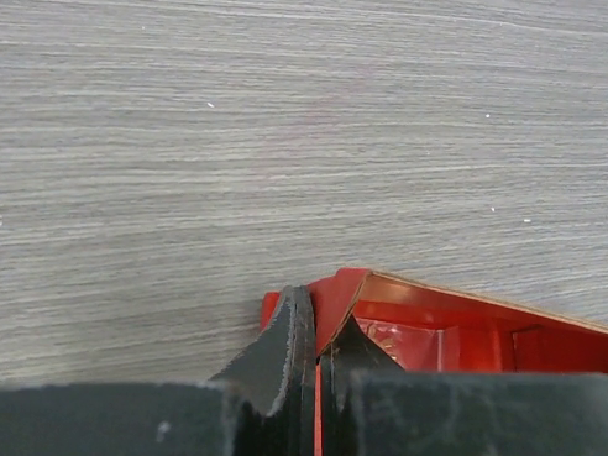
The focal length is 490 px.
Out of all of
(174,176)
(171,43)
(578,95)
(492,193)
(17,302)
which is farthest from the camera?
(578,95)

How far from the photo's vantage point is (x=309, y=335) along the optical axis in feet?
0.37

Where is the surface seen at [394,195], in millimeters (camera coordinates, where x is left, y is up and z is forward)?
(-45, 16, 241)

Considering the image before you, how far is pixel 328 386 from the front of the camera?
0.264 feet

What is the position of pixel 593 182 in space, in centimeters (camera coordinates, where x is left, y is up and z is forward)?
(-17.2, 2.7, 28.0)

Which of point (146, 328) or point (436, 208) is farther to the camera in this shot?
point (436, 208)

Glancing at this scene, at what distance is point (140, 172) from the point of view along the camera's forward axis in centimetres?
21.2

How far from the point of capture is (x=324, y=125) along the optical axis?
0.24 m

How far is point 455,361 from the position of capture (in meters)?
0.20

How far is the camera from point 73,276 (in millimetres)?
191

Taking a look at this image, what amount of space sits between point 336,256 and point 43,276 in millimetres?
119

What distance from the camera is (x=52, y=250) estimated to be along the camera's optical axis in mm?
192

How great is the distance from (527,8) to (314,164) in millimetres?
197

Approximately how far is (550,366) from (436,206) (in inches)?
3.80

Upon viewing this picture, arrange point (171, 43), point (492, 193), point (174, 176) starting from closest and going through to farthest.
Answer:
point (174, 176), point (171, 43), point (492, 193)

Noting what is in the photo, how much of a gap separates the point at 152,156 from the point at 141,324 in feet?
0.24

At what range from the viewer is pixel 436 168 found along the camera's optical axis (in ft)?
0.83

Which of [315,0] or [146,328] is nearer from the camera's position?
[146,328]

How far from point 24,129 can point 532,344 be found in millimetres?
224

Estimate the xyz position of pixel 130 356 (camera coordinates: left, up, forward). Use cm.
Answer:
(6.6, -4.9, 18.7)

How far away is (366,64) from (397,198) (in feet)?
0.25

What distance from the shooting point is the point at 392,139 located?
0.825 ft
